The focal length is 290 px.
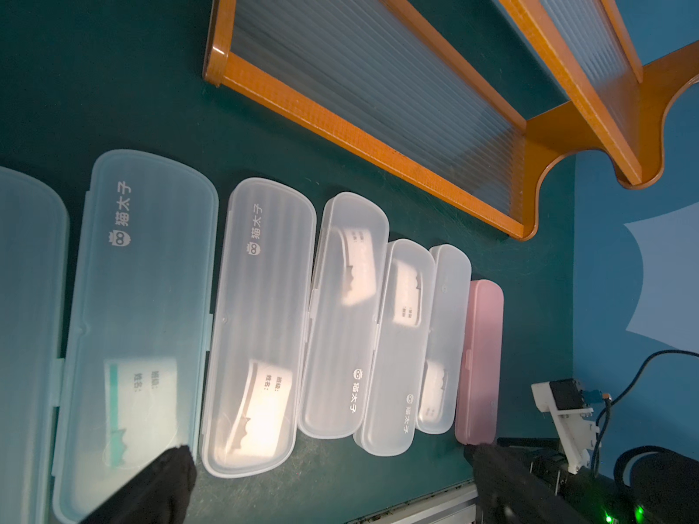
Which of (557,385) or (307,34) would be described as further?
(557,385)

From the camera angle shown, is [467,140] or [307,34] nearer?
[307,34]

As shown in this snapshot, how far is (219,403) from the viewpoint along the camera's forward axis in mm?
203

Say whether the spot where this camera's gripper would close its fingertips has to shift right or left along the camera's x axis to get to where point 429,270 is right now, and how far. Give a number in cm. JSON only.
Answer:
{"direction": "right", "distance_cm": 9.6}

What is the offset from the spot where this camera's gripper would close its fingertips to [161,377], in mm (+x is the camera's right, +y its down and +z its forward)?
(-117, 15, 88)

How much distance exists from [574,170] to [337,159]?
64.4 cm

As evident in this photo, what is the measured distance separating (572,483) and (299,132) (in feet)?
1.428

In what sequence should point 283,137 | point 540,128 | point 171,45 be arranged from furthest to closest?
point 540,128 > point 283,137 > point 171,45

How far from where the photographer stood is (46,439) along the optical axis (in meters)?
0.147

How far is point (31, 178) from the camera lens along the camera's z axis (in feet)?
0.500

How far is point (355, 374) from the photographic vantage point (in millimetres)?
275

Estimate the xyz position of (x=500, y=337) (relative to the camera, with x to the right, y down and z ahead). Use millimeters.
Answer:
(221, 106, 440)

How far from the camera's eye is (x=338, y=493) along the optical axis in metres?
0.272

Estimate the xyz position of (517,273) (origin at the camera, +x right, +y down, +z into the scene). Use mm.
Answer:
(276, 20, 501)

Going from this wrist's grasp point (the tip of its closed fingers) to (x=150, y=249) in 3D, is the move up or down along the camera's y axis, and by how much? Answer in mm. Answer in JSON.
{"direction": "up", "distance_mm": 62}

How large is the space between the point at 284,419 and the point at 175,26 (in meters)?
0.286

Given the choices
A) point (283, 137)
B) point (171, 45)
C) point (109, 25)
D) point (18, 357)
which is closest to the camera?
point (18, 357)

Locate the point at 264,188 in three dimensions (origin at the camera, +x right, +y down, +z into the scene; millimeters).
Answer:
(-68, -53, 230)

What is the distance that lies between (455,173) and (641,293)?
50.6cm

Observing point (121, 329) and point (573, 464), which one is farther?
point (573, 464)

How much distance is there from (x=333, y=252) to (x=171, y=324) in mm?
139

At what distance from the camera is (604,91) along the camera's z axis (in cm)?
30.6

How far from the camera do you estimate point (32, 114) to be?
0.163 m

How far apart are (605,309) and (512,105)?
0.438 meters

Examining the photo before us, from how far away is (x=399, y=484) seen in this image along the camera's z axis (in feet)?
1.048

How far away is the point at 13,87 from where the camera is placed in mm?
159

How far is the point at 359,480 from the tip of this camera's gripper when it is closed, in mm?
248
